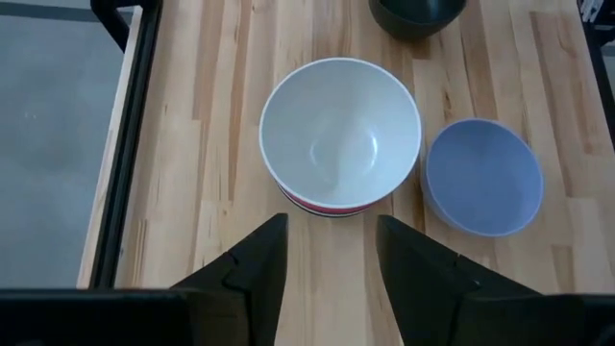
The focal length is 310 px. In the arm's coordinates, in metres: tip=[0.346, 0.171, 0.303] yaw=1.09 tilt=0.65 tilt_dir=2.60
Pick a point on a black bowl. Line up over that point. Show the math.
Black bowl: at (408, 24)
Going straight down, the gripper lands at: (308, 259)
Offset right in the image ≈ 0.140 m
Offset up in the image ≈ 0.319 m
Image right, in the arm's axes = (cos(yaw), sin(yaw)) = (cos(1.09), sin(1.09)) = (0.462, 0.887)
Image up, in the arm's axes = (-sin(yaw), cos(yaw)) = (-0.887, 0.462)
Move = offset right × image right + offset up × image up = 0.140 × (0.462, 0.887) + 0.319 × (-0.887, 0.462) = (-0.218, 0.272) m
Target = tip + move = (0.346, 0.171) + (-0.218, 0.272) = (0.128, 0.443) m
Distance to move = √((-0.218)² + 0.272²) = 0.349 m
Already lined up (within 0.02 m)? 0.349 ≥ 0.02, so no
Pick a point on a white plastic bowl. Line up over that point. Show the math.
White plastic bowl: at (340, 129)
Going straight down, the gripper lands at: (308, 259)
Offset right in the image ≈ 0.032 m
Offset up in the image ≈ 0.134 m
Image right, in the arm's axes = (cos(yaw), sin(yaw)) = (cos(1.09), sin(1.09)) = (0.462, 0.887)
Image up, in the arm's axes = (-sin(yaw), cos(yaw)) = (-0.887, 0.462)
Move = offset right × image right + offset up × image up = 0.032 × (0.462, 0.887) + 0.134 × (-0.887, 0.462) = (-0.104, 0.090) m
Target = tip + move = (0.346, 0.171) + (-0.104, 0.090) = (0.242, 0.261) m
Distance to move = √((-0.104)² + 0.090²) = 0.138 m
Already lined up (within 0.02 m)? 0.138 ≥ 0.02, so no
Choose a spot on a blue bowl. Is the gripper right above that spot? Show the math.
Blue bowl: at (481, 174)
Going straight down, the gripper lands at: (308, 259)
Offset right in the image ≈ 0.243 m
Offset up in the image ≈ 0.114 m
Image right, in the arm's axes = (cos(yaw), sin(yaw)) = (cos(1.09), sin(1.09)) = (0.462, 0.887)
Image up, in the arm's axes = (-sin(yaw), cos(yaw)) = (-0.887, 0.462)
Move = offset right × image right + offset up × image up = 0.243 × (0.462, 0.887) + 0.114 × (-0.887, 0.462) = (0.011, 0.268) m
Target = tip + move = (0.346, 0.171) + (0.011, 0.268) = (0.357, 0.439) m
Distance to move = √(0.011² + 0.268²) = 0.268 m
Lined up (within 0.02 m)? 0.268 ≥ 0.02, so no
